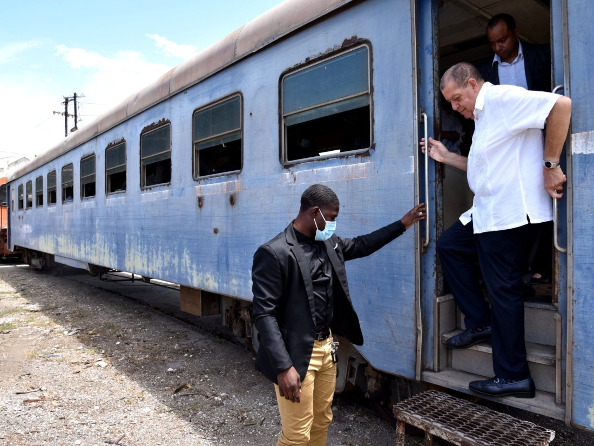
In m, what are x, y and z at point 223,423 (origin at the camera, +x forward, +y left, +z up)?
(3.78, 0.58, -1.59)

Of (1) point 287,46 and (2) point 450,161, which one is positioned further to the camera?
(1) point 287,46

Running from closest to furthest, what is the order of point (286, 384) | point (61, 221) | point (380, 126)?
point (286, 384) → point (380, 126) → point (61, 221)

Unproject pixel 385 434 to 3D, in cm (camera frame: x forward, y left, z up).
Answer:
(345, -65, -154)

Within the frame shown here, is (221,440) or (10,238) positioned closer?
(221,440)

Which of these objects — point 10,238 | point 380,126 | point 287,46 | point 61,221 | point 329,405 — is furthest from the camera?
point 10,238

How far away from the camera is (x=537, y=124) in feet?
7.34

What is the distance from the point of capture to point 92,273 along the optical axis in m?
8.93

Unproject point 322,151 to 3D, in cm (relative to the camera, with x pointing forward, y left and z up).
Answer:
(381, -21, 58)

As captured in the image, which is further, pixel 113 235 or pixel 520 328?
pixel 113 235

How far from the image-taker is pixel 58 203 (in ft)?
33.0

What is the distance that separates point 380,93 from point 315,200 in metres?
1.06

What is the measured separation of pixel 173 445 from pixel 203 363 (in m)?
1.82

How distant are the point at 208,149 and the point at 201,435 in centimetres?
268

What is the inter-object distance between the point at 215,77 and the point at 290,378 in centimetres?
340

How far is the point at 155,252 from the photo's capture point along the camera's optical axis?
18.9 feet

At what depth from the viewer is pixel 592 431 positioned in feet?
6.83

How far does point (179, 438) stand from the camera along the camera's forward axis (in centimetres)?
352

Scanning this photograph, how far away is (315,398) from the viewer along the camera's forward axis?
2519mm

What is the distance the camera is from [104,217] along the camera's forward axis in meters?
7.36

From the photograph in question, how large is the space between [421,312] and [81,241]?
729 centimetres

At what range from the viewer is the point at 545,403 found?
2270mm

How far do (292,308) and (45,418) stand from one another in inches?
114
